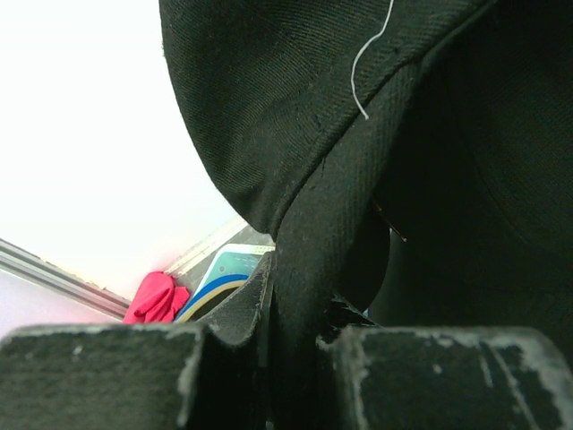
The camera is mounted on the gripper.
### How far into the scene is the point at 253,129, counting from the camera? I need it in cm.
10.7 centimeters, roughly.

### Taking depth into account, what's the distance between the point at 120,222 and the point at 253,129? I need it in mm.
I'd say 566 millimeters.

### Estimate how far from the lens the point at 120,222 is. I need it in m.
It's 0.596 meters away.

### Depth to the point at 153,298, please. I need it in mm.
565 millimeters from the camera.

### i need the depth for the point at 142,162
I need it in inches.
20.7 inches, roughly.

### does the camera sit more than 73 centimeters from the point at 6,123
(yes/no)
No

